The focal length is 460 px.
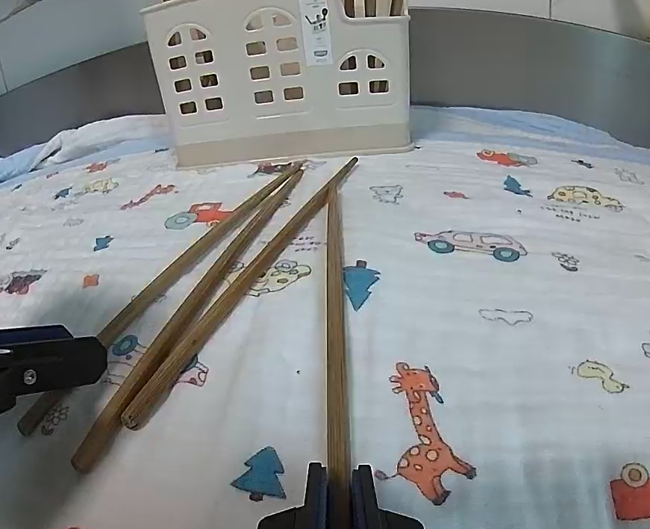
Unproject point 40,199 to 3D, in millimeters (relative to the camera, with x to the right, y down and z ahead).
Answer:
(-269, -75, 379)

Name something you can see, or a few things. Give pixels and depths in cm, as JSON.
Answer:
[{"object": "cream plastic holder", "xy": [286, 80], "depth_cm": 31.8}]

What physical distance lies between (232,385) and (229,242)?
0.349ft

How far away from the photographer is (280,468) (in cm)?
12.7

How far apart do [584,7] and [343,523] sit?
1.598 feet

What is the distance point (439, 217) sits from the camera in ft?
0.82

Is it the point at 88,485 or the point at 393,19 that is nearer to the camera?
the point at 88,485

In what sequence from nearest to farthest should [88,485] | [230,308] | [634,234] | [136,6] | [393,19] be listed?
[88,485] < [230,308] < [634,234] < [393,19] < [136,6]

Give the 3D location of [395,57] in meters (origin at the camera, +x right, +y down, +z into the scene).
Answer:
(0.049, -0.153, 0.309)

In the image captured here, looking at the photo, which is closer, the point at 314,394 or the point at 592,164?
the point at 314,394

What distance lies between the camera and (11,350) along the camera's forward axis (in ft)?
0.41

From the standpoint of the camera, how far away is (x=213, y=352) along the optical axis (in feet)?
0.57

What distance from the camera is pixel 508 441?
12.6cm

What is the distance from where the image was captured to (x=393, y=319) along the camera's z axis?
0.18 m

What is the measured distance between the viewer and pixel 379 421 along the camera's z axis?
0.14 m

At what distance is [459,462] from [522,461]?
20 millimetres

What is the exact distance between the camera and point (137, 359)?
176mm

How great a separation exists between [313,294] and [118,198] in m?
0.22
